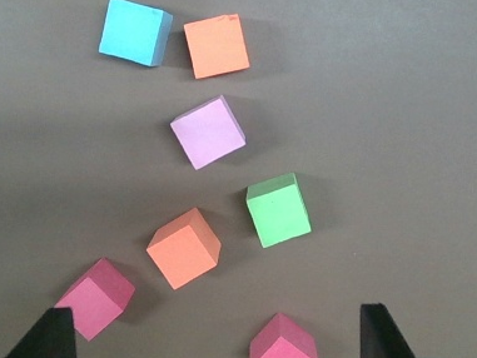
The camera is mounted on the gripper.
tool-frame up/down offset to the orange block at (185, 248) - Down: 4.5 inches
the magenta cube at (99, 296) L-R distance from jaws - Left: 6.3 inches
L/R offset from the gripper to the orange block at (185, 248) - Left: 2.3 inches
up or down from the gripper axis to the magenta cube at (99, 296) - Down
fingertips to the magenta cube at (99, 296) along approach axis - 14.9 inches
